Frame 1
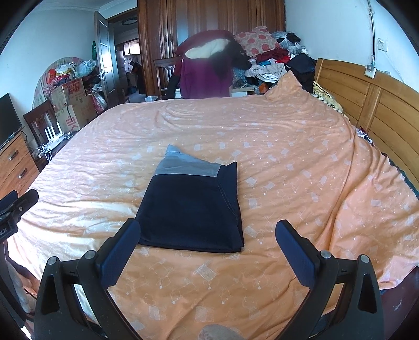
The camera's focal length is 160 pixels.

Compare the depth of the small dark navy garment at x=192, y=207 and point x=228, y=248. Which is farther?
small dark navy garment at x=192, y=207
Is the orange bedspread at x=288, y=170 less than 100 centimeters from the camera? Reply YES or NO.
YES
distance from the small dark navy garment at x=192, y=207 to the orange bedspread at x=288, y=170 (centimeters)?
34.2
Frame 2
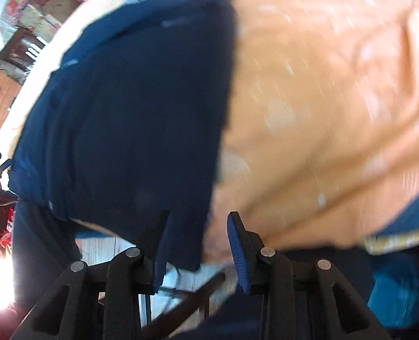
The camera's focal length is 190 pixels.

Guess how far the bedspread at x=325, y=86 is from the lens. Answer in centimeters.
15.9
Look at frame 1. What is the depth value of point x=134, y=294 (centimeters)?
23.2
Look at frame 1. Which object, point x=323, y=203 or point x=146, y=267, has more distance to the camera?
point x=323, y=203
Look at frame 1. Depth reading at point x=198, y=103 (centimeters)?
107.9
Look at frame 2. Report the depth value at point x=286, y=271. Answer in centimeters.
6.6
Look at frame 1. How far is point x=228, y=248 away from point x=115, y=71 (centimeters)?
309.1
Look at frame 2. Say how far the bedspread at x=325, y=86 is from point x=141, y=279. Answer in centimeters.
22.0
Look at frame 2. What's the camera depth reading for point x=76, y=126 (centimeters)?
23.0
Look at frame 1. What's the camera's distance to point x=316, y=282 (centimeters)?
4.6
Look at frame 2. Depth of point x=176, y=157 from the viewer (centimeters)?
17.8
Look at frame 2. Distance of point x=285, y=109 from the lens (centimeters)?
16.1
